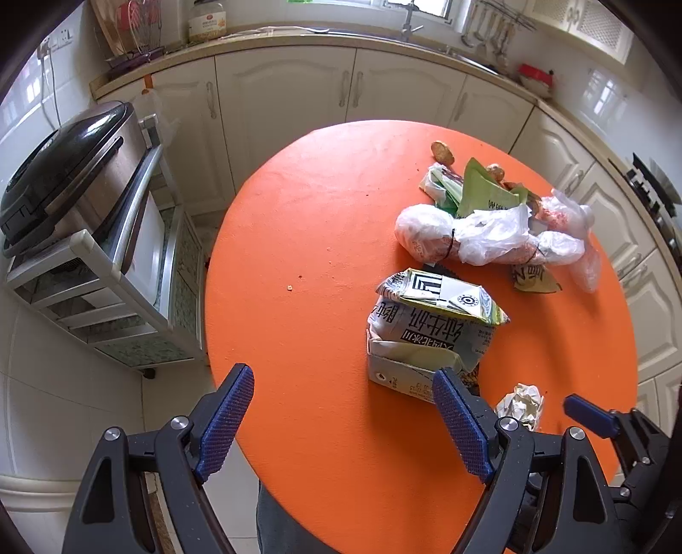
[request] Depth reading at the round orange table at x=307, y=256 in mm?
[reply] ~240mm.
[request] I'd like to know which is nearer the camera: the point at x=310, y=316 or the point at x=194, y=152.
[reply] The point at x=310, y=316.
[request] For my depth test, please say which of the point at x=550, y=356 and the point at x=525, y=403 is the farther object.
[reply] The point at x=550, y=356.
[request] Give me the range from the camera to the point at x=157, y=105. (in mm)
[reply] ~577mm.
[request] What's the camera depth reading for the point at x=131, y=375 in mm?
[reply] ~813mm.
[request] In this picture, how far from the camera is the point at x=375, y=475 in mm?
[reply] ~167mm.
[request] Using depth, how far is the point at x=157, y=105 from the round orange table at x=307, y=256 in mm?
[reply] ~940mm.
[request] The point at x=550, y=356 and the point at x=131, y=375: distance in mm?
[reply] ~1245mm.
